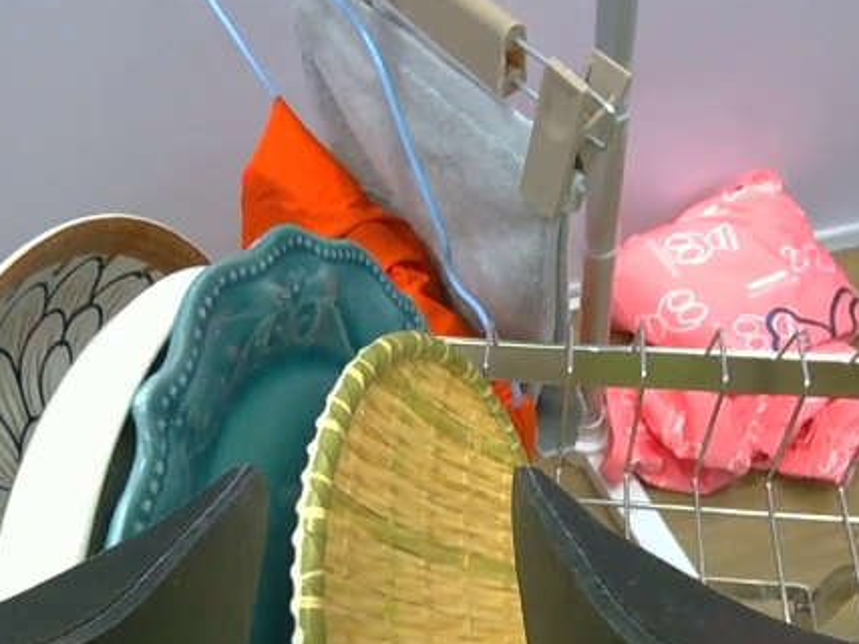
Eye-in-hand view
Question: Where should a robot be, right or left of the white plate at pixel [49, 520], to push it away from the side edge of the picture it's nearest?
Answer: left

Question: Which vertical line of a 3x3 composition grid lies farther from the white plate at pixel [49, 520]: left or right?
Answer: right

